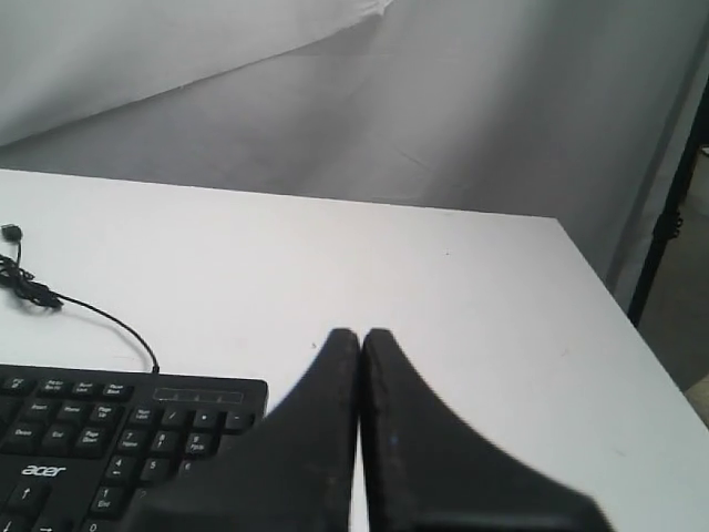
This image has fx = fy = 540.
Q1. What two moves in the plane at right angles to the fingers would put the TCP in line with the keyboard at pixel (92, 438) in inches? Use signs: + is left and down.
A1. (+6.3, +6.2)

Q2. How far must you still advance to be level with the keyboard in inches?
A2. 7.0

